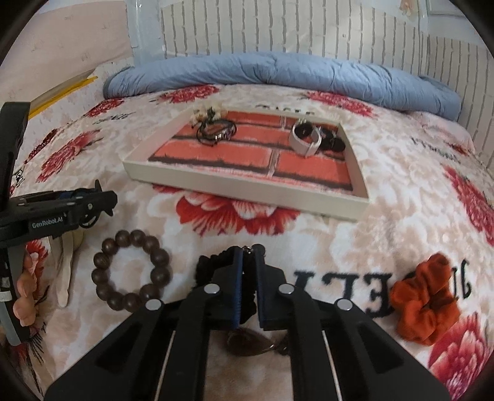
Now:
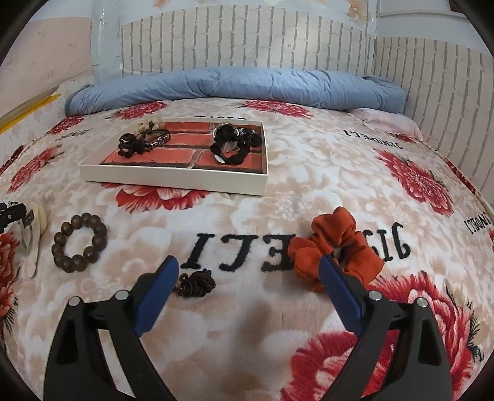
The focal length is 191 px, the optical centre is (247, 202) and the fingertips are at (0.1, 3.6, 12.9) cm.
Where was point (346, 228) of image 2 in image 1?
[446, 279]
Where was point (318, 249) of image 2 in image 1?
[420, 300]
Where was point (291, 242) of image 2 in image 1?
[393, 287]
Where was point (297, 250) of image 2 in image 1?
[406, 303]
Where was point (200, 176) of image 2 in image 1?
[293, 194]
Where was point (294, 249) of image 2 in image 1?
[398, 298]
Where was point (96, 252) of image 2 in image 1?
[157, 289]
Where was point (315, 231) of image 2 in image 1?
[417, 279]
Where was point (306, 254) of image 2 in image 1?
[413, 308]
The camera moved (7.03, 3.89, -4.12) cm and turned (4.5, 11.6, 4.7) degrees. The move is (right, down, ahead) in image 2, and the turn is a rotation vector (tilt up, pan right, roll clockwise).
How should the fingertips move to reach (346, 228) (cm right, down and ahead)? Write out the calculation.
Same point in image 1: (446, 279)
Lens distortion: too large to triangulate
Estimated depth ≈ 15.3 cm
Right of the camera ≈ 8.9 cm
Down from the camera ≈ 2.3 cm
Offset = (right, down, depth) − fingertips = (8.9, 2.3, 15.3) − (0.1, 3.6, 12.9) = (8.8, -1.3, 2.4) cm
Between the fingers? no
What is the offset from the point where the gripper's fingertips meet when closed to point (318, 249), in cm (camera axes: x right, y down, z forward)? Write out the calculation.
Same point in image 1: (420, 300)
Lens distortion: too large to triangulate
Estimated depth ≈ 16.0 cm
Right of the camera ≈ 6.4 cm
Down from the camera ≈ 4.2 cm
Offset = (right, down, depth) − fingertips = (6.4, 4.2, 16.0) − (0.1, 3.6, 12.9) = (6.3, 0.6, 3.1) cm
Between the fingers? no
